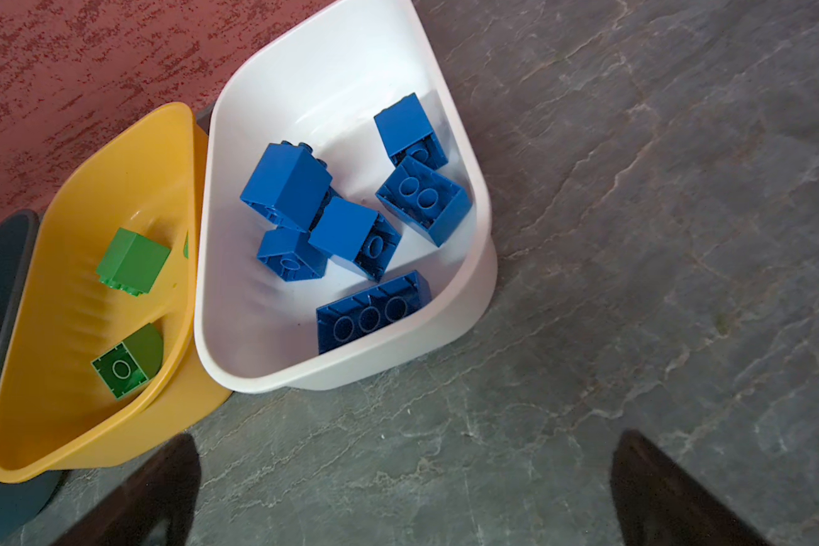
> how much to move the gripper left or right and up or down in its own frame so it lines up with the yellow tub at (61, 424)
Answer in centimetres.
22.6 cm left and 15.8 cm down.
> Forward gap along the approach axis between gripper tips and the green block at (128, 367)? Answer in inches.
6.5 in.
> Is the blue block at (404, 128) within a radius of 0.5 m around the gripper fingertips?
Yes.
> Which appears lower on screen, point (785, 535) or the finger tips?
Point (785, 535).
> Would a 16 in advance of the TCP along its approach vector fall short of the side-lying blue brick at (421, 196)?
No.
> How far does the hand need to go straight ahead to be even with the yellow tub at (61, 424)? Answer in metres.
0.138 m.
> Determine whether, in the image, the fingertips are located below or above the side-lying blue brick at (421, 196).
Below.
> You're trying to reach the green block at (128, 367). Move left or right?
Left.
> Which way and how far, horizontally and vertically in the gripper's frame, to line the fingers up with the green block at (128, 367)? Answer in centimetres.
18.9 cm left and 13.5 cm down.
